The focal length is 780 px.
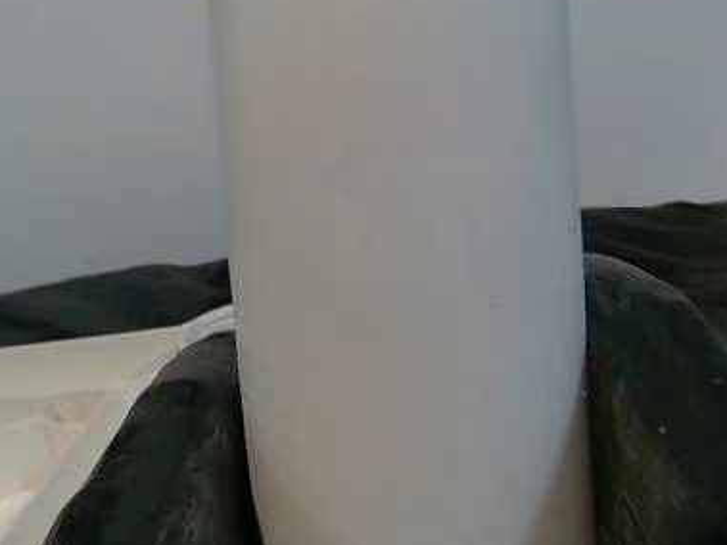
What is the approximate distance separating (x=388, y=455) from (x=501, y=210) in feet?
0.073

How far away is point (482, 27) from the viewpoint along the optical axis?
0.062m

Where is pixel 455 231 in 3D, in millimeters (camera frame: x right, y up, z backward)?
(7, 3, -63)

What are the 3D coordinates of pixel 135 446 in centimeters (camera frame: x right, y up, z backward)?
(-1.9, -1.4, -6.4)

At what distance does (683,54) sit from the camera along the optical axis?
52.1 centimetres

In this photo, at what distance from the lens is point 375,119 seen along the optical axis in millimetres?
61

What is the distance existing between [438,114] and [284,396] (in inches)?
1.06

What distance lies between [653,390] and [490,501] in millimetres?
16

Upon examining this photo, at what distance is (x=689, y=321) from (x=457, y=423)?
0.075ft

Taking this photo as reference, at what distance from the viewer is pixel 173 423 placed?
6.6cm

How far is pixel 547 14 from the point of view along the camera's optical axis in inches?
2.59

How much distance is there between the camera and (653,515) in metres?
0.060

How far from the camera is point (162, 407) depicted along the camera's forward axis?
0.224ft

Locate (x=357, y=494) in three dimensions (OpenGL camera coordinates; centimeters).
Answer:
(-0.1, -1.8, -6.6)

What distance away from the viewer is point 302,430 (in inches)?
2.63

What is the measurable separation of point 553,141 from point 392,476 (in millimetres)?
31

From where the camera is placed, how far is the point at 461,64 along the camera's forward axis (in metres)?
0.061

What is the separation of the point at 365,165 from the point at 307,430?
0.075 ft
